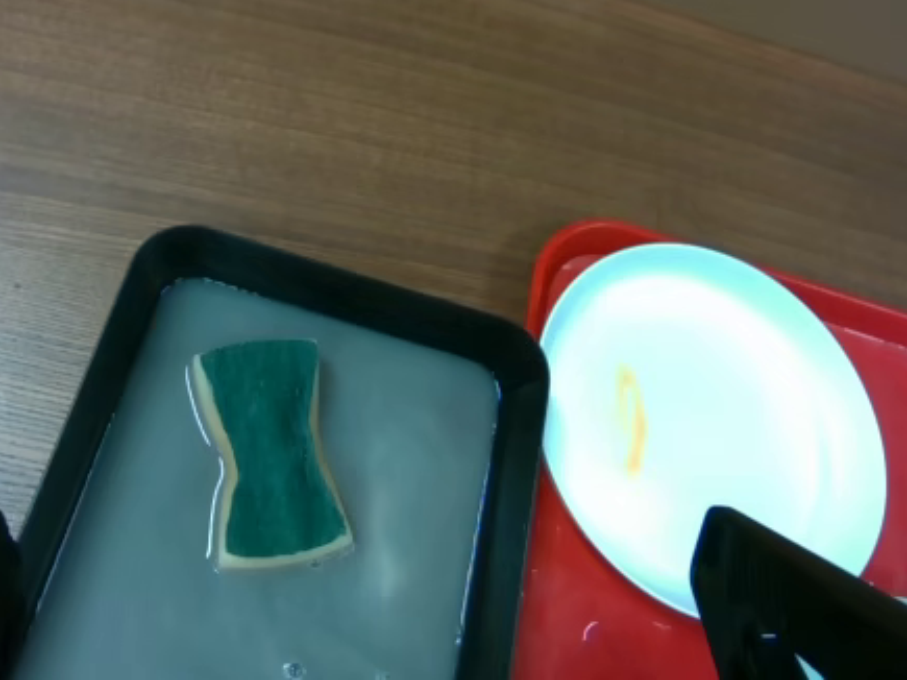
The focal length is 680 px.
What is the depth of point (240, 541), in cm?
26.3
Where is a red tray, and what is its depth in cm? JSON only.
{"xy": [599, 630], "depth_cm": 30.0}
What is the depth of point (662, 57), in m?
0.447
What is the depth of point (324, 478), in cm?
27.7
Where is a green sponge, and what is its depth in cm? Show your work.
Position in the image: (280, 522)
Endpoints: (254, 343), (285, 564)
Span in pixels = √((285 - 254)² + (564 - 343)²) = 223 px
Actual span ≈ 9.1 cm
Depth = focal length × actual span / span in pixels = 680 × 9.1 / 223 = 27.7 cm
